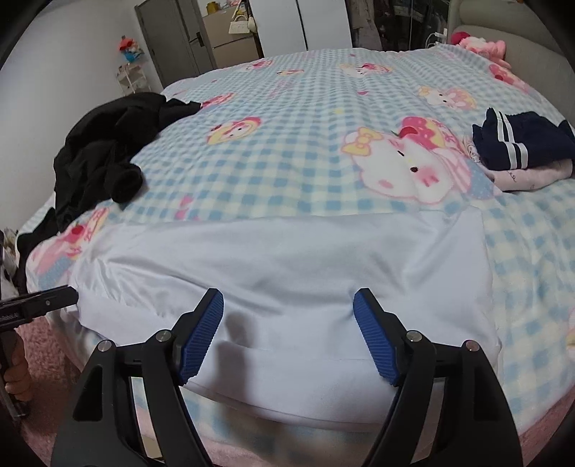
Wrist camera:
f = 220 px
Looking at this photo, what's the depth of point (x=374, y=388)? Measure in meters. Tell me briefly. The estimated depth of point (x=374, y=388) from the camera is 0.085 m.
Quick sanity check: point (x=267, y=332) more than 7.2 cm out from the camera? Yes
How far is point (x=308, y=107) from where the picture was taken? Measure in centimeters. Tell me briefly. The distance from the camera to point (x=308, y=107) is 37.3 cm.
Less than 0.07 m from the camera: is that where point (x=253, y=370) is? No
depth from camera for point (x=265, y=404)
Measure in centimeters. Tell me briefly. Point (x=265, y=404) has a depth from the camera of 9.2 cm.
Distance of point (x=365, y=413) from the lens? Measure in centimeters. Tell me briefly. The distance between the lens and point (x=365, y=413) is 7.7 cm.
